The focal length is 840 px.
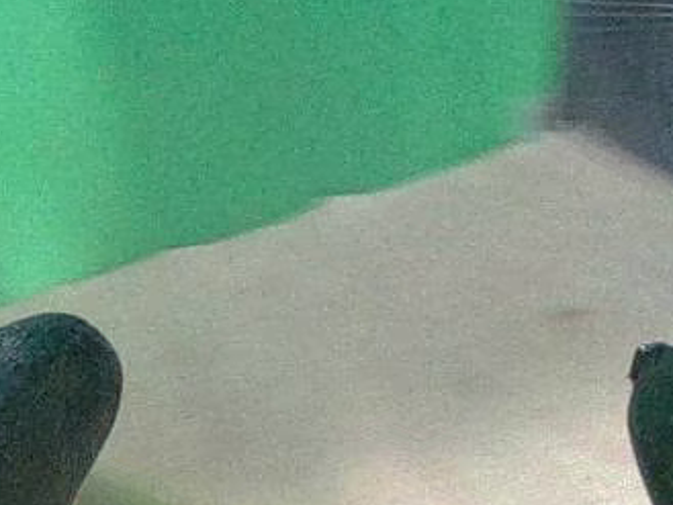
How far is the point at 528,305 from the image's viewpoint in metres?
0.366

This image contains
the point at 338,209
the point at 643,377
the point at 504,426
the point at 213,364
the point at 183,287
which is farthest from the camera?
the point at 338,209

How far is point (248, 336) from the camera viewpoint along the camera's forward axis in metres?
0.373

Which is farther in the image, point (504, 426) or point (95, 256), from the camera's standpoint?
point (95, 256)

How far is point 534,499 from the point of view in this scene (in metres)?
0.265

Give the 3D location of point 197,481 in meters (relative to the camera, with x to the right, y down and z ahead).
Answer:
(-0.050, 0.082, 0.291)

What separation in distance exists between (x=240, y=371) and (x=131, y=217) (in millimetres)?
131

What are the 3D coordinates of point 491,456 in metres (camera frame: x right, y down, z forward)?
(0.054, 0.071, 0.286)

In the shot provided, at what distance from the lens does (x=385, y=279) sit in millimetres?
401

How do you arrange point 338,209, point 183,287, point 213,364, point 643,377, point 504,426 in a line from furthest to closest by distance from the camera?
point 338,209 > point 183,287 > point 213,364 > point 504,426 > point 643,377

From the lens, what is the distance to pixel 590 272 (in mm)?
383

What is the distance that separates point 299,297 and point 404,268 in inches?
2.10

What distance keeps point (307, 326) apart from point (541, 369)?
10.5 centimetres

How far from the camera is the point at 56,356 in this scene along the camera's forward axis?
0.085 meters

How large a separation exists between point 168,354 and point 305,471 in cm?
10.6

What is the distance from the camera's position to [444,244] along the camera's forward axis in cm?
42.2

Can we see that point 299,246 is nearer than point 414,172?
Yes

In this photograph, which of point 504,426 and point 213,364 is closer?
point 504,426

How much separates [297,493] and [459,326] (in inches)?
4.50

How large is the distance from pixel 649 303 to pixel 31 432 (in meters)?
0.324

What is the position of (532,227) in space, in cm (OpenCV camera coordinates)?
(9.9, -1.2, 42.5)

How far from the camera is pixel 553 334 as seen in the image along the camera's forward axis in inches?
13.61

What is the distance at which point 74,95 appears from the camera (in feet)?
1.320
